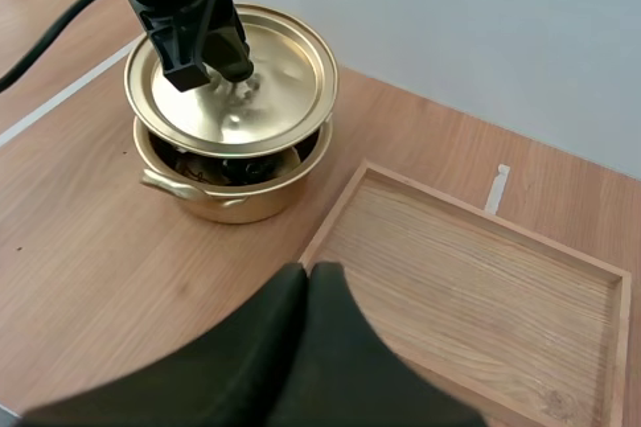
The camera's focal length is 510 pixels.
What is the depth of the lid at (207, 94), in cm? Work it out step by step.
Actual size ≈ 16.3 cm
Opposite edges: (139, 118), (330, 53)
Size in the image = √((330 − 139)² + (118 − 53)²) = 202 px
Distance from the camera = focal length × actual size / size in the image = 510 × 16.3 / 202 = 41.2 cm
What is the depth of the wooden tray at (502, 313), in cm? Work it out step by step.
Actual size ≈ 25.7 cm
Opposite edges: (320, 228), (624, 376)
Size in the image = √((624 − 320)² + (376 − 228)²) = 338 px
Distance from the camera = focal length × actual size / size in the image = 510 × 25.7 / 338 = 38.8 cm
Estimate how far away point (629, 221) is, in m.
0.511
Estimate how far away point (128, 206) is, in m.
0.445
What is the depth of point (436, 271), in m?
0.433
